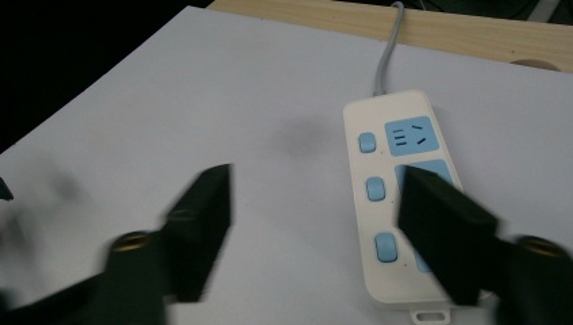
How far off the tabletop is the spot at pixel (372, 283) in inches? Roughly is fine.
around 1in
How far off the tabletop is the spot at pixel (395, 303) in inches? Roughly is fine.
around 1in
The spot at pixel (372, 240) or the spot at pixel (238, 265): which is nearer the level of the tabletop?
the spot at pixel (238, 265)
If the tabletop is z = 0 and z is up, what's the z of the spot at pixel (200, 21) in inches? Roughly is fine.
around 0in
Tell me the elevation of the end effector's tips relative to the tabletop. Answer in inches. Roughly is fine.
around 5in
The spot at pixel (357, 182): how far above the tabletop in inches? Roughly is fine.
around 1in
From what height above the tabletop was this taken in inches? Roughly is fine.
around 9in
